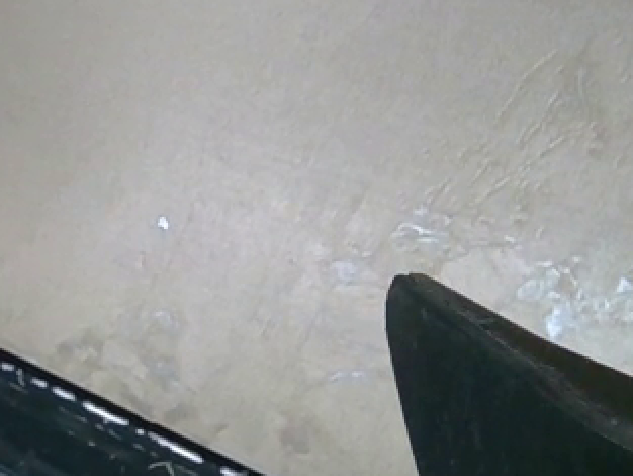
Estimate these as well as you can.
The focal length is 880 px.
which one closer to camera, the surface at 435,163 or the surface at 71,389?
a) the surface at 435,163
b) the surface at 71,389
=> a) the surface at 435,163
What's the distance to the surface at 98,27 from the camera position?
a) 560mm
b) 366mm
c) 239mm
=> b) 366mm
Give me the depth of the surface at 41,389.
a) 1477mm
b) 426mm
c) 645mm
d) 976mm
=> b) 426mm
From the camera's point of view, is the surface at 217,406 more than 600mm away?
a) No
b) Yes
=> a) No
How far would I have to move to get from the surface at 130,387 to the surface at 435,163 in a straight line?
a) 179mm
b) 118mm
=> a) 179mm
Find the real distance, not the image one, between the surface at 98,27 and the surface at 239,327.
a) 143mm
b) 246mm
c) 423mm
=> a) 143mm
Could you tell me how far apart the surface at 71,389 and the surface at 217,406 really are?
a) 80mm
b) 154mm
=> a) 80mm
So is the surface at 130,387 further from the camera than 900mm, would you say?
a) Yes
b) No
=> b) No
